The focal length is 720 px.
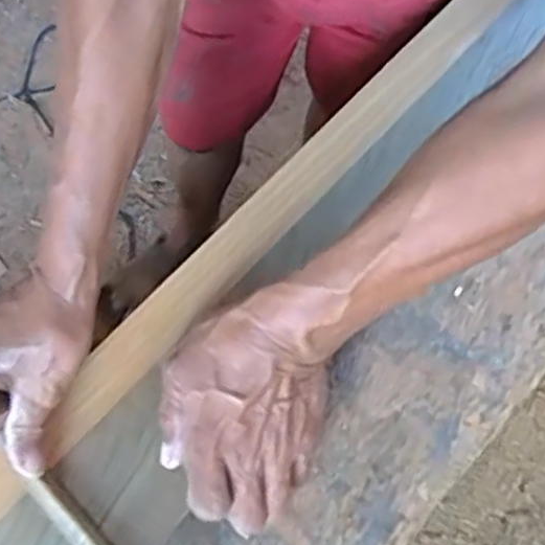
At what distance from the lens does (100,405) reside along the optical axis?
0.49 m

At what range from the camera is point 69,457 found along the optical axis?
48.3cm

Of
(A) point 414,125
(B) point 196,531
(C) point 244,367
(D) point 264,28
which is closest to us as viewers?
(C) point 244,367

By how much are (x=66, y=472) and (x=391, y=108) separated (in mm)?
359

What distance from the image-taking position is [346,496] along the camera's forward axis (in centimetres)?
52.9

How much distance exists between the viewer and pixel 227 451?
1.528ft

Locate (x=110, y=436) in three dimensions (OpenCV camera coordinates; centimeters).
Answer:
(-10.9, 10.8, 48.9)

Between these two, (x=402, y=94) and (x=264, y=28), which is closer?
(x=402, y=94)

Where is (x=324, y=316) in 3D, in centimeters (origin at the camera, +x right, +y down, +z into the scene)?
(3.0, 2.5, 45.1)

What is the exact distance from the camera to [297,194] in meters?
0.55

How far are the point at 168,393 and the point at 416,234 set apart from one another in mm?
188

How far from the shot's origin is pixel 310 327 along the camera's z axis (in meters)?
0.46

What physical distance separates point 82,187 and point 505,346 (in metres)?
0.33

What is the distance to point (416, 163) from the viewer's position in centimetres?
42.3

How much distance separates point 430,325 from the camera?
564 mm

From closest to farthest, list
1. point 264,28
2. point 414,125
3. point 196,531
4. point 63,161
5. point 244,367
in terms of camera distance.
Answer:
point 63,161 → point 244,367 → point 196,531 → point 414,125 → point 264,28

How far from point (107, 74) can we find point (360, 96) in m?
0.23

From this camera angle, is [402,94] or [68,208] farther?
[402,94]

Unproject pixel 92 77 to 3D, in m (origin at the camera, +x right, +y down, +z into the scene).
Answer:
(-0.108, -0.117, 0.415)

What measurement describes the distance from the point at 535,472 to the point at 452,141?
66.6 cm

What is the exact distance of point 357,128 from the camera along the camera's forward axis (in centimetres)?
56.6

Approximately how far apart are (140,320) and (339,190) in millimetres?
175

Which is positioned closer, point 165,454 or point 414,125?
point 165,454
